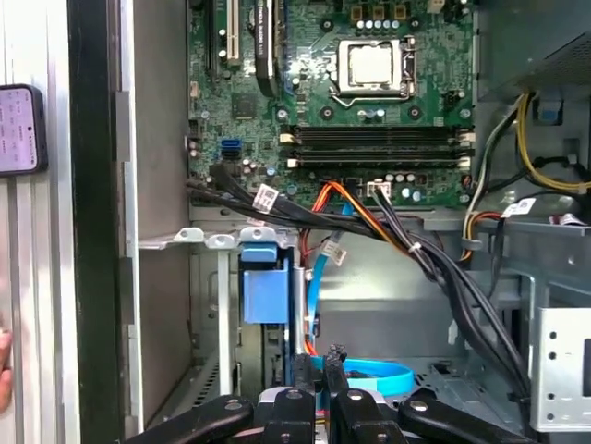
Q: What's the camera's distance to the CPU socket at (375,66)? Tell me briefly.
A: 0.306 metres or so.
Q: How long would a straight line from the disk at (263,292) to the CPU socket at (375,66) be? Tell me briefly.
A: Roughly 0.225 metres in a straight line.
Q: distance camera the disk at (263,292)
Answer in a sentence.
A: I'd say 0.180 metres.
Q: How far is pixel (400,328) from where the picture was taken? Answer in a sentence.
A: It's 0.339 metres away.
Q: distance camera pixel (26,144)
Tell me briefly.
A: 0.323 metres or so.
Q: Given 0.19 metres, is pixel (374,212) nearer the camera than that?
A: nope
